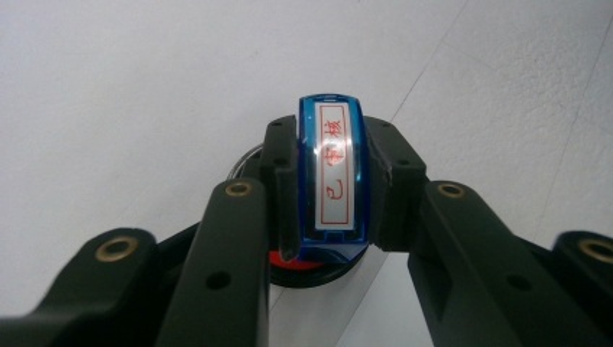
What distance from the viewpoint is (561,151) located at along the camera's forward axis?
17.8 centimetres

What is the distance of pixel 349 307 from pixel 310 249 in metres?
0.05

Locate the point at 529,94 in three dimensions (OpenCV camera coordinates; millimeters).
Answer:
(137, -48, 191)

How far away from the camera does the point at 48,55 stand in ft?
0.55

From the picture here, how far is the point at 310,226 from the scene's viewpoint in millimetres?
98

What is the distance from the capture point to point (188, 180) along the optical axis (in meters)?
0.15

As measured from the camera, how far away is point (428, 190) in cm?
8.0

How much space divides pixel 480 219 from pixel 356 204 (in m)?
0.04

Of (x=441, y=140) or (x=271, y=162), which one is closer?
(x=271, y=162)

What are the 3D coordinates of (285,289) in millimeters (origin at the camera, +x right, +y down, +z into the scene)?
(-9, 51, 137)

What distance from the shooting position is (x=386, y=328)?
0.14 meters

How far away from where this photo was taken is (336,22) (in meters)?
0.20

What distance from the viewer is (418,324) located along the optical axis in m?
0.14

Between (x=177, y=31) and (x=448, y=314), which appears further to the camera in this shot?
(x=177, y=31)

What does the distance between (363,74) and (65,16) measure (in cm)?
17.5

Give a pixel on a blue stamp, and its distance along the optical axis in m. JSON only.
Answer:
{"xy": [333, 174], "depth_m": 0.099}

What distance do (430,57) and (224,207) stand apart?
0.17 meters

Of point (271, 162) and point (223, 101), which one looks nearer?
point (271, 162)
